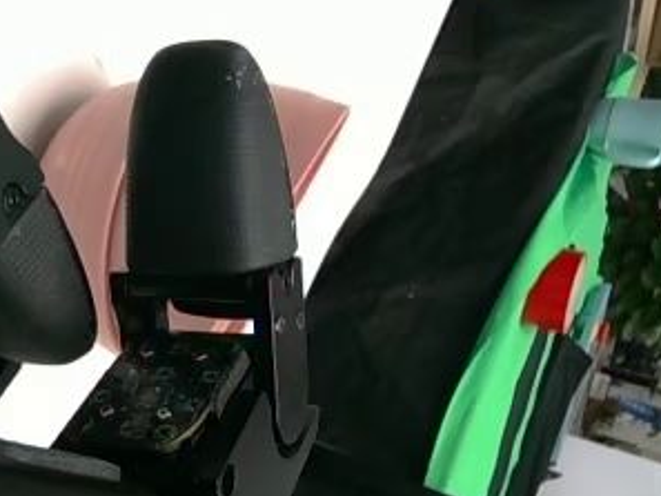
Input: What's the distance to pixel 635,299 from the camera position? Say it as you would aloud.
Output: one hundred fifteen inches
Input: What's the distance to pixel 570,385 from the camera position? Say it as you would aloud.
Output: fifty inches
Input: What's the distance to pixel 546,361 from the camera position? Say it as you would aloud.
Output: forty-six inches
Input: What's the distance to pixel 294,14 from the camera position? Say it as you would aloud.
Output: twenty inches
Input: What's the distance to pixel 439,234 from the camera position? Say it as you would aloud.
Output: thirty-six inches
